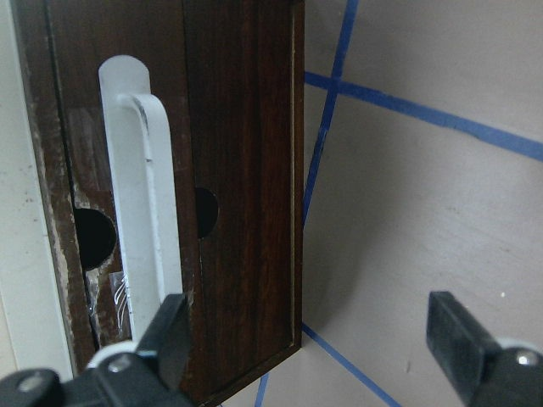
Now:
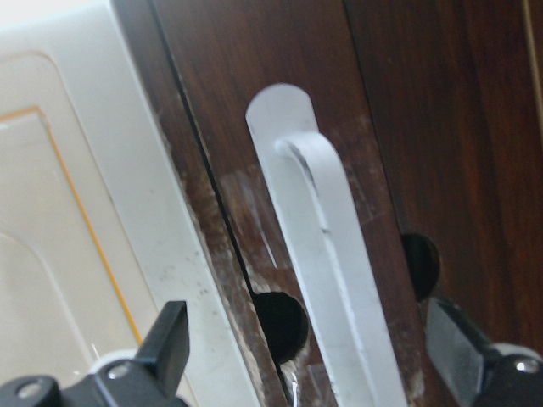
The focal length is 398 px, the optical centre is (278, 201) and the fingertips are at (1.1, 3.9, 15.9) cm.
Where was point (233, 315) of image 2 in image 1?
[55, 221]
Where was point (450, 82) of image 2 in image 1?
[242, 93]
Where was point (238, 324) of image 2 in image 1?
[57, 230]
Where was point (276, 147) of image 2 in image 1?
[118, 99]
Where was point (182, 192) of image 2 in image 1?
[30, 112]
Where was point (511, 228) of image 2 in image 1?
[265, 199]
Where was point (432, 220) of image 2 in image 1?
[217, 182]
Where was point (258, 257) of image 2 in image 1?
[85, 178]
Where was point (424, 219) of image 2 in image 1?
[212, 179]
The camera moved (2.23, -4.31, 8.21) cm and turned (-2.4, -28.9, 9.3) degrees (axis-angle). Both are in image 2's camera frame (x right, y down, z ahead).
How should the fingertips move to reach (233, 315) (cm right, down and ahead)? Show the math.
Match in image 1: (55, 221)
Lens distortion: small
Without the rotation = (55, 221) rotated by (2.4, 28.9, -9.3) degrees = (279, 219)
Shift in y = 219 - 315 = -96 px
Pixels from centre = 219 - 201 = 18 px
Depth = (focal length × move down - pixels from centre × move ahead) / shift = (398 × (-4.31) - 18 × 8.21) / (-96) = (-1715.38 - 147.78) / (-96) = -1863.16 / (-96) = 19.4 cm
Right of the camera = (x - centre x) × depth / focal length = (233 - 278) × 19.4 / 398 = -2.2 cm
Down from the camera = (y - centre y) × depth / focal length = (315 - 201) × 19.4 / 398 = 5.6 cm
From the fingertips = (right, down, depth) - fingertips = (-2.2, 5.6, 19.4) - (1.1, 3.9, 15.9) = (-3.3, 1.7, 3.5) cm
Between the fingers? no
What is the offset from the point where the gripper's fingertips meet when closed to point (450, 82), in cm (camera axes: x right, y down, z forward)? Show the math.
Match in image 1: (242, 93)
Lens distortion: small
Without the rotation = (242, 93) rotated by (2.4, 28.9, -9.3) degrees = (432, 56)
Shift in y = 56 - 82 = -26 px
Pixels from centre = 56 - 201 = -145 px
Depth = (focal length × move down - pixels from centre × move ahead) / shift = (398 × (-4.31) - (-145) × 8.21) / (-26) = (-1715.38 - (-1190.45)) / (-26) = -524.93 / (-26) = 20.2 cm
Right of the camera = (x - centre x) × depth / focal length = (450 - 278) × 20.2 / 398 = 8.7 cm
Down from the camera = (y - centre y) × depth / focal length = (82 - 201) × 20.2 / 398 = -6.0 cm
From the fingertips = (right, down, depth) - fingertips = (8.7, -6.0, 20.2) - (1.1, 3.9, 15.9) = (7.6, -9.9, 4.3) cm
Between the fingers? no
